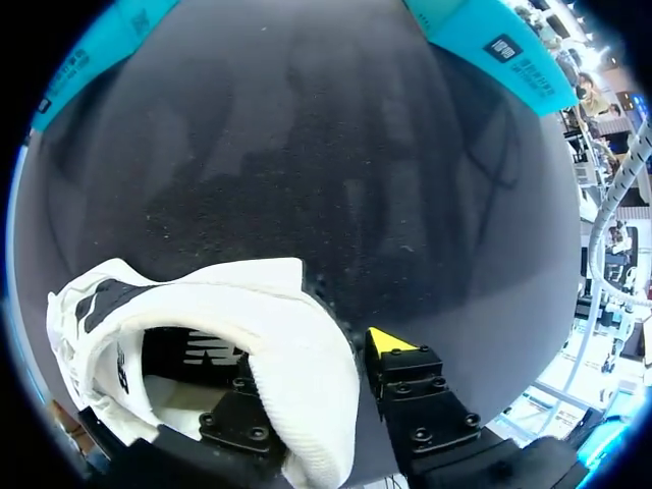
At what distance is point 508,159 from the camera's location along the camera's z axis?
20.6cm

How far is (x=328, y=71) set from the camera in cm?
14.4

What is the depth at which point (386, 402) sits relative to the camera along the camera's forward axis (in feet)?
0.203

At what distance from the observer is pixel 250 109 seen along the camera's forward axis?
0.131m

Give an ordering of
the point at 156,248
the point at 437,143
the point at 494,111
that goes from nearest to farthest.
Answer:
the point at 156,248, the point at 437,143, the point at 494,111

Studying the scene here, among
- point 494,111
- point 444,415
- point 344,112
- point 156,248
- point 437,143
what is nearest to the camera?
point 444,415

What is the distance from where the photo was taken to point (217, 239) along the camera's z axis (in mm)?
131

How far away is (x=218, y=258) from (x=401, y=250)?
138 mm

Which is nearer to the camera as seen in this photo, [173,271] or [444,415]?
[444,415]

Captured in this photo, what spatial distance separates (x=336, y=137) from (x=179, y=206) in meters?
0.130

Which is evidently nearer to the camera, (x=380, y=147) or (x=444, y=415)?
(x=444, y=415)

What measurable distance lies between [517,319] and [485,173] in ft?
0.692

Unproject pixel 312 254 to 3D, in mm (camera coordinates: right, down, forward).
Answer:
(-20, 2, 148)

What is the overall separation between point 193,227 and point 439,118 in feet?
0.800

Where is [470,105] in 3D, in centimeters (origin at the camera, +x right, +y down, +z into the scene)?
(16.4, -18.3, 18.7)

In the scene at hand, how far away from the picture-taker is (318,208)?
0.486ft

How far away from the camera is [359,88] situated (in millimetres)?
151

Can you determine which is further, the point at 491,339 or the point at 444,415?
the point at 491,339

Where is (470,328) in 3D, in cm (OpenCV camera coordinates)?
(14.1, 8.5, 19.2)

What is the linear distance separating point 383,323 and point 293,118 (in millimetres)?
177

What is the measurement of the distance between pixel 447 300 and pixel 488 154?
0.180m

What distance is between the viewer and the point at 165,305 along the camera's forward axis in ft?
0.200

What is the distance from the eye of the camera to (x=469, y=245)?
185 millimetres
